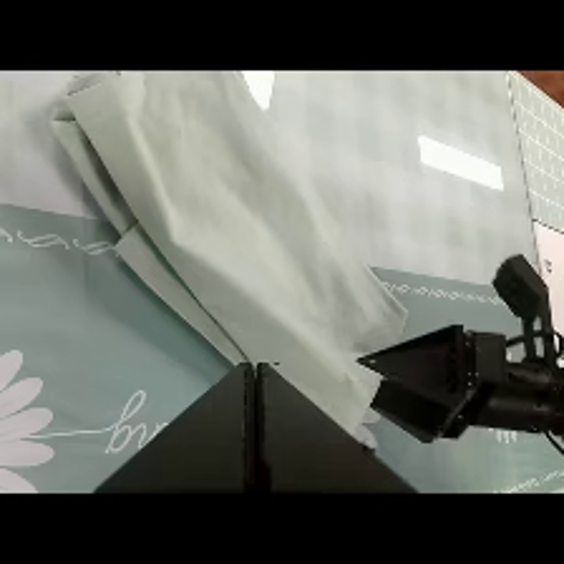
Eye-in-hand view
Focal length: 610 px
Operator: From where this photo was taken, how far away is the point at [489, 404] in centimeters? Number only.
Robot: 43.4
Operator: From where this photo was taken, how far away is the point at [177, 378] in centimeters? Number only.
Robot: 40.8
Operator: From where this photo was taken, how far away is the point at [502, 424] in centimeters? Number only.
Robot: 44.8
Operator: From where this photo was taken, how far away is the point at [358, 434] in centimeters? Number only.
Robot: 53.0
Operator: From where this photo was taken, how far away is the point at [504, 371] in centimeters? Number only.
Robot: 43.3
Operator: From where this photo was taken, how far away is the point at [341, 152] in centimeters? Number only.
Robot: 58.8
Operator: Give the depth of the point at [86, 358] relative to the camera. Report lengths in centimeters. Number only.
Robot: 36.5
